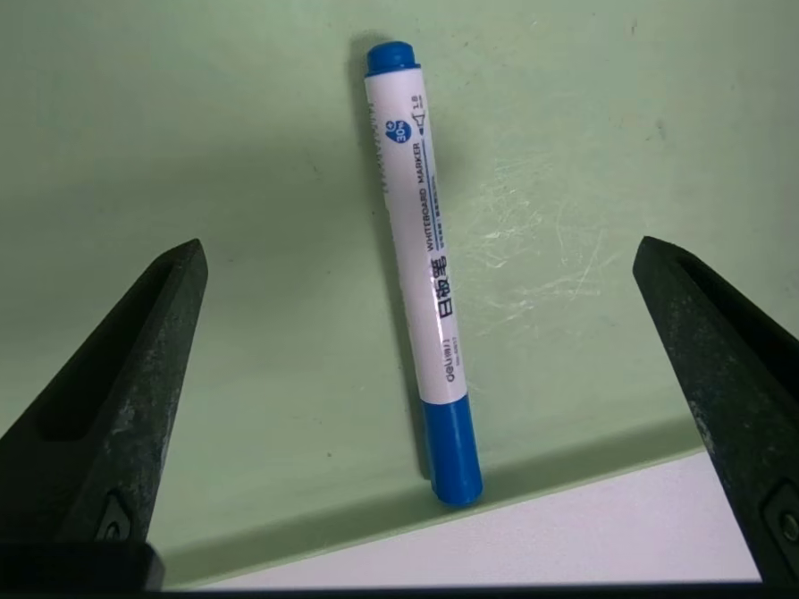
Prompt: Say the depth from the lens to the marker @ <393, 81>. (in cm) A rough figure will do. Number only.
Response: 15

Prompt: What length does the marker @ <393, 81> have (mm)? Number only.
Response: 145

